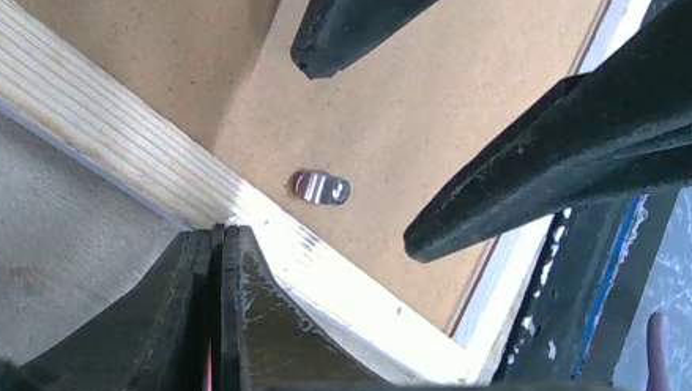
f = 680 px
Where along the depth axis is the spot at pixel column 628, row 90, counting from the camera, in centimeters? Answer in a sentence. From where the picture was taken, the spot at pixel column 628, row 90 is about 8.6cm away.
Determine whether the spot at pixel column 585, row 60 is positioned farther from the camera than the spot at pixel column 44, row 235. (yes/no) yes
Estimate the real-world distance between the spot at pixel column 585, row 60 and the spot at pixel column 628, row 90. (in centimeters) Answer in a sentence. The distance from the spot at pixel column 585, row 60 to the spot at pixel column 628, row 90 is 19.6cm.
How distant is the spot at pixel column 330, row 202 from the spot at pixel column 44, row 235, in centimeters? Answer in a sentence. The distance of the spot at pixel column 44, row 235 from the spot at pixel column 330, row 202 is about 7.5cm.
